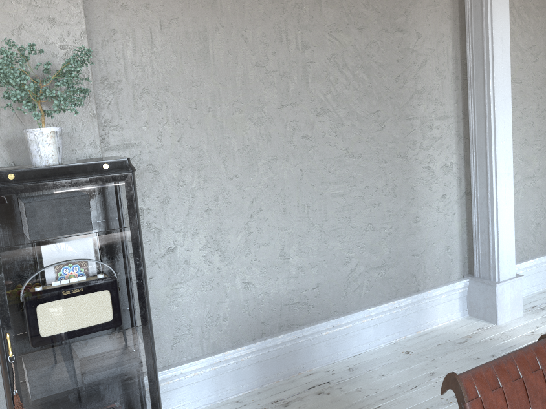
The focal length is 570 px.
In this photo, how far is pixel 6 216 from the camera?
216 cm

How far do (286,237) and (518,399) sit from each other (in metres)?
1.78

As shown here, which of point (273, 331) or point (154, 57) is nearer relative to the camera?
point (154, 57)

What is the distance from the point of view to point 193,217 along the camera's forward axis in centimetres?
316

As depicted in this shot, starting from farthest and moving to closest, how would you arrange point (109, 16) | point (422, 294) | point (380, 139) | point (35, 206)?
point (422, 294)
point (380, 139)
point (109, 16)
point (35, 206)

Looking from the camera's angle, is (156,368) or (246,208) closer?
(156,368)

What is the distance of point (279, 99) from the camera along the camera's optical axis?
3339mm

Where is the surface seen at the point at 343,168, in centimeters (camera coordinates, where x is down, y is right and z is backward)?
(-23, 44, -360)

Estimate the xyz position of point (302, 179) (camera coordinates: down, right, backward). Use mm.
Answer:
(-153, 179, -3465)

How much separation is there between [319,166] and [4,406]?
6.79 feet

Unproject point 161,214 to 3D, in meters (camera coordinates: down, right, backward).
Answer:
(0.05, -0.59, -3.07)

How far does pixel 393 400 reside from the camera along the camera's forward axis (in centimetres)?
312

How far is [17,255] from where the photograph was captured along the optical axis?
7.18 feet

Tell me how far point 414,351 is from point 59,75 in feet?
8.78

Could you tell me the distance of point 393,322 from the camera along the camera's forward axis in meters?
3.90

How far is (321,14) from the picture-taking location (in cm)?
341

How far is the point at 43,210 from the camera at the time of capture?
87.3 inches

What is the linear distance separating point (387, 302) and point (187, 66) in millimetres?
2015

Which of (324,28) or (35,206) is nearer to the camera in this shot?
(35,206)

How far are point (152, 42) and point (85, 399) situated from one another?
173 cm

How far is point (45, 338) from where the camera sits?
2266 mm

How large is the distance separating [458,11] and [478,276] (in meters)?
1.91

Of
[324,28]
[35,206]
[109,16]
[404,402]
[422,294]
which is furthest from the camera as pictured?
[422,294]
